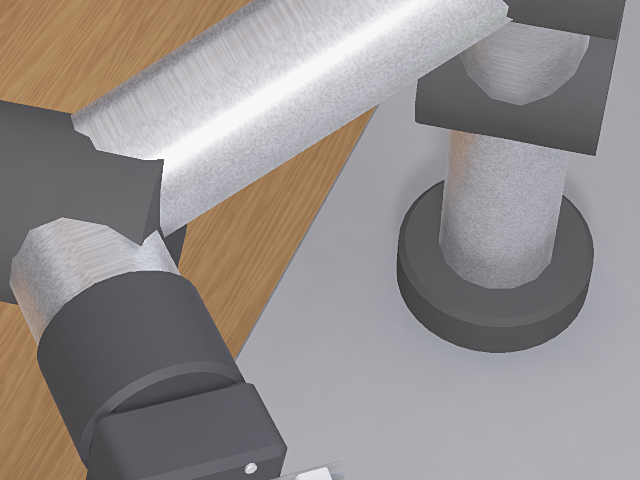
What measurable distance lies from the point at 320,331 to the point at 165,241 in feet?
1.050

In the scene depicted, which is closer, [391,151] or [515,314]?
[515,314]

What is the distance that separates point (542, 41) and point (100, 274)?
245 millimetres

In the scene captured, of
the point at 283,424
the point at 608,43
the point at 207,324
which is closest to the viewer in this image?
the point at 207,324

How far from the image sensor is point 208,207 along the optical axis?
87.7 cm

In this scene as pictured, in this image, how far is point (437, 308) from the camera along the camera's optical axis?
45.92 inches

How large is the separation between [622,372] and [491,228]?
12.9cm

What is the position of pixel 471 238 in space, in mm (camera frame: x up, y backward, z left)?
(1, -1141, -86)

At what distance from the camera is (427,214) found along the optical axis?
1.203 metres

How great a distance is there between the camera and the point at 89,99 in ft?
7.871

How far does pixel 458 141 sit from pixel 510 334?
0.448 ft

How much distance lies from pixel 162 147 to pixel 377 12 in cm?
10.8

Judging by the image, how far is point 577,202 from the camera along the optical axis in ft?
4.113

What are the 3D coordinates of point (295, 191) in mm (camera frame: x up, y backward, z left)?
(56, -2318, 28)

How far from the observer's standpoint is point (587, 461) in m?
1.141

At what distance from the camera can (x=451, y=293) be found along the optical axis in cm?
116.8

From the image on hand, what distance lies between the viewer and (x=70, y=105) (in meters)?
2.393

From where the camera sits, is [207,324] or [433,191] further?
[433,191]

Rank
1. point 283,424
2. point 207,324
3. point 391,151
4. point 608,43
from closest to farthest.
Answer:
point 207,324 → point 608,43 → point 283,424 → point 391,151

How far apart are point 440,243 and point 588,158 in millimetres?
144

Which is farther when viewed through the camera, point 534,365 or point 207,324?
point 534,365

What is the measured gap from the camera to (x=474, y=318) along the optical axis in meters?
1.160

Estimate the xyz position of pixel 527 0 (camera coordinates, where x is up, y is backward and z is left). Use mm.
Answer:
(101, -845, -88)
